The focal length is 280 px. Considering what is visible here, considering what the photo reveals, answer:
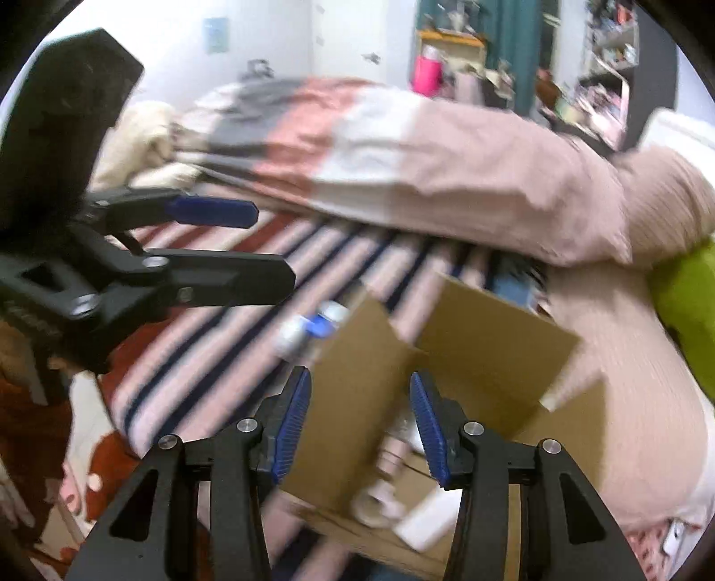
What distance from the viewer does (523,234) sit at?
1.257ft

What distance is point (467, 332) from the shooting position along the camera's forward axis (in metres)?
0.201

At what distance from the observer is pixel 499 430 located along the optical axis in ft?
0.768

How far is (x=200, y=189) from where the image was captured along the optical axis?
0.586 m

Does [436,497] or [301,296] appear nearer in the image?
[436,497]

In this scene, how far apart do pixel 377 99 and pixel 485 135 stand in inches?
10.80

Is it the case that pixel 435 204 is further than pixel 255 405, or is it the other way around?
pixel 435 204

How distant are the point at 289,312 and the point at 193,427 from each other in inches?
8.36

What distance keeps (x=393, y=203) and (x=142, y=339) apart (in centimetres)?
48.9

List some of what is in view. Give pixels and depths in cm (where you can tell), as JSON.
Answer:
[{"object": "white roll", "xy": [370, 507], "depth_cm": 20.7}, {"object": "rust-coloured cloth", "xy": [116, 465]}, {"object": "pinkish bottle", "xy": [393, 455], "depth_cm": 23.6}, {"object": "white-and-blue bottle", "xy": [312, 330], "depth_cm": 35.7}, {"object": "open cardboard box", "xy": [491, 352], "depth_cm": 19.6}]

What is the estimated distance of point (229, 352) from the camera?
34.2cm

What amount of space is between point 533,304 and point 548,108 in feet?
6.694

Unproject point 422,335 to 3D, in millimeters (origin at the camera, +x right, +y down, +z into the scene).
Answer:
(55, 26, 222)

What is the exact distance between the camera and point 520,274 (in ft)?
1.500

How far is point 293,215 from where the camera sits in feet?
1.874

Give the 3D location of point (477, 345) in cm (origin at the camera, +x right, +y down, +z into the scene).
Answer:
(9.5, 3.2, 20.0)

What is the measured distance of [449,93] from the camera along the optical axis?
180.0 centimetres

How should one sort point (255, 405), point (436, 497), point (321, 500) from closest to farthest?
1. point (321, 500)
2. point (436, 497)
3. point (255, 405)
